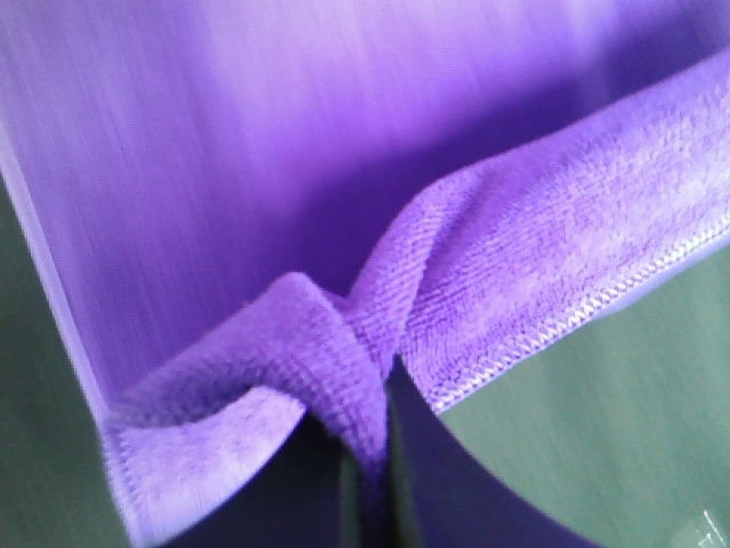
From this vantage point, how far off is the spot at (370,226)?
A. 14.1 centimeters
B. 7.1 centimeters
A.
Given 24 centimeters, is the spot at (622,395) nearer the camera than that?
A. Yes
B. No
A.
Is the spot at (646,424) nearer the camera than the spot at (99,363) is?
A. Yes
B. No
B.
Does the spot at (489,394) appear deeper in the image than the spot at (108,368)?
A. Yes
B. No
A.
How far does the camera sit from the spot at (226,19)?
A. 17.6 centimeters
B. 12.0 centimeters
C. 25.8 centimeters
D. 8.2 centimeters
B.
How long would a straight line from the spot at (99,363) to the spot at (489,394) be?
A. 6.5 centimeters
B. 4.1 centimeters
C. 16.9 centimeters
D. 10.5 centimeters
D.
